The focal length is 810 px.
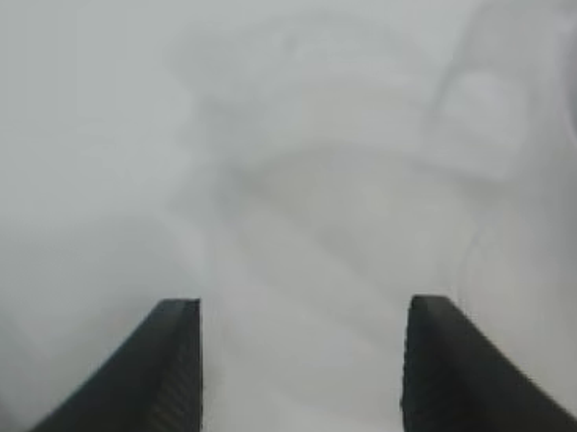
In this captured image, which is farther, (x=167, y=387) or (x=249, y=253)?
(x=249, y=253)

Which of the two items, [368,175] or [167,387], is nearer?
[167,387]

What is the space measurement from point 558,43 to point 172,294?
14.0 cm

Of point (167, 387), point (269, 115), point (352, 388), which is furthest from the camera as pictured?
point (269, 115)

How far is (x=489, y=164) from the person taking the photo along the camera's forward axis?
0.22 m

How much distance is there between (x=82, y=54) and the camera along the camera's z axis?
234mm

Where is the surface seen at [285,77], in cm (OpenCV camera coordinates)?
(-0.1, -4.0, 23.5)

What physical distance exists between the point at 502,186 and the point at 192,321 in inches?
5.11

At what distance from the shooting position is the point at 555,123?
22.9 centimetres

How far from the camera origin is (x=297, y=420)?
18.8 centimetres

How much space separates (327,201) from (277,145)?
0.072 ft

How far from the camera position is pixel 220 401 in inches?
7.44

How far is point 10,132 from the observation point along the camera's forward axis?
22.0cm

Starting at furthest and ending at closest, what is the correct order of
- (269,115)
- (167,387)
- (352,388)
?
(269,115) > (352,388) > (167,387)

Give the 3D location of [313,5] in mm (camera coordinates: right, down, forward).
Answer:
(8, -65, 249)

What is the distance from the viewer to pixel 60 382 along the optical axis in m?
0.19

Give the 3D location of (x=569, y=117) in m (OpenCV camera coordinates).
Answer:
(0.081, -0.029, 0.232)

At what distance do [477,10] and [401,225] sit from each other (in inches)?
3.26

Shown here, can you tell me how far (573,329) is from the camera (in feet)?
0.66

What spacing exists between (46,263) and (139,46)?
0.236 feet

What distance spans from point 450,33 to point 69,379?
147 mm

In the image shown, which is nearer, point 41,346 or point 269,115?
point 41,346

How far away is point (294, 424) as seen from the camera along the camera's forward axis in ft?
0.62
